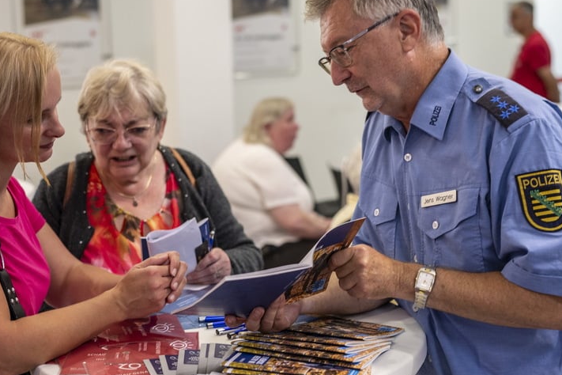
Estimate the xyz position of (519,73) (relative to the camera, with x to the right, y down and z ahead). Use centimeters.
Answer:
(214, -102, 689)

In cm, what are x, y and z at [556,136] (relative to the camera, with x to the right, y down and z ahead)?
(57, -10, 158)

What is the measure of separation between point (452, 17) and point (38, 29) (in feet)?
12.4

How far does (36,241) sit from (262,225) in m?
2.57

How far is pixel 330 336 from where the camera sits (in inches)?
64.1

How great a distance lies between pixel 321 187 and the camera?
6809mm

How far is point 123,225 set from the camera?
2391 mm

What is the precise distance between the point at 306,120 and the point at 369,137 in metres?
4.61

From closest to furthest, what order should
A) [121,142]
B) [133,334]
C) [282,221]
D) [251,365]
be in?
1. [251,365]
2. [133,334]
3. [121,142]
4. [282,221]

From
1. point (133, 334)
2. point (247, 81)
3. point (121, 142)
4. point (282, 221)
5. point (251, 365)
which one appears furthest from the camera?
point (247, 81)

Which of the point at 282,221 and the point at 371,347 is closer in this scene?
the point at 371,347

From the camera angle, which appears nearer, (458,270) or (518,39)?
(458,270)

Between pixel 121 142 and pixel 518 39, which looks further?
pixel 518 39

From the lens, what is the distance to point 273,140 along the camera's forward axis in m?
5.01

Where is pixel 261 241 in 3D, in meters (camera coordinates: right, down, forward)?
(-0.11, 0.31, 4.37)

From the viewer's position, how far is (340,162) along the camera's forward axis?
22.2 ft

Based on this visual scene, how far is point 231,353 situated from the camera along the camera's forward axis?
5.05 ft

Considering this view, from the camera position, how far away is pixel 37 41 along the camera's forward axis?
63.7 inches

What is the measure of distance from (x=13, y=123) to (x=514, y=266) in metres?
1.07

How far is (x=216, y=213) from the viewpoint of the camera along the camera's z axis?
2524 mm

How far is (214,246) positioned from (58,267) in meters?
0.66

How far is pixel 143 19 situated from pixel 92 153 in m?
3.49

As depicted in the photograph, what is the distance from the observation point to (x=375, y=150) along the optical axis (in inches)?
76.5
